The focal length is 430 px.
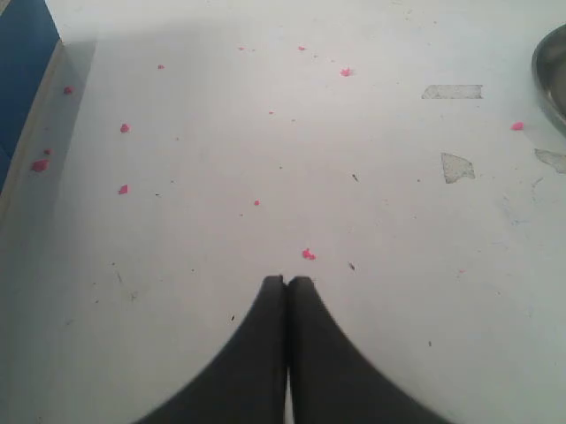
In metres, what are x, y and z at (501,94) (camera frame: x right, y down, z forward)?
(0.188, -0.084, 0.376)

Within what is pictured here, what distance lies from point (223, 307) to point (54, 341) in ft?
0.303

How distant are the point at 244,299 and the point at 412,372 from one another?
97mm

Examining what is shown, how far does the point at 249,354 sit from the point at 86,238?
24.6 centimetres

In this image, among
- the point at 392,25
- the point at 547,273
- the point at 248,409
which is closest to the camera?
the point at 248,409

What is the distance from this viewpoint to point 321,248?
0.903 ft

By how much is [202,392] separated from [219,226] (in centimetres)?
22.8

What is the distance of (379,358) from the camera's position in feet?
0.737

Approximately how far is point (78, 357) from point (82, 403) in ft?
0.084

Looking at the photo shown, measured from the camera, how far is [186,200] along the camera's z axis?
312 millimetres

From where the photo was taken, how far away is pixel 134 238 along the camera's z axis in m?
0.289

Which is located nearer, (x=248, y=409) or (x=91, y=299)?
(x=248, y=409)

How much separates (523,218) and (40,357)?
0.298 metres

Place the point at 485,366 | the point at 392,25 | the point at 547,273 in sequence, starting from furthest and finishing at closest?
the point at 392,25, the point at 547,273, the point at 485,366

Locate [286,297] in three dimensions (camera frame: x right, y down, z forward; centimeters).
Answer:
(0.1, 2.4, 10.1)

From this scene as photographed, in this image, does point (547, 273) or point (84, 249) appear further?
point (84, 249)

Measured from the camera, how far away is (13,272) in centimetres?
27.5

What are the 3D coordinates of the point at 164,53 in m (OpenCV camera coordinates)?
(-0.124, -0.147, 0.462)

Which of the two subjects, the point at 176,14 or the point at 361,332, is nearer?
the point at 361,332

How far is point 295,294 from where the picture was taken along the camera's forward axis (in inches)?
4.06

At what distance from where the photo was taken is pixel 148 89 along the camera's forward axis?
1.365 feet

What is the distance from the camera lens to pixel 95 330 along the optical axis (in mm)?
243

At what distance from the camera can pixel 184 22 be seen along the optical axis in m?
0.510
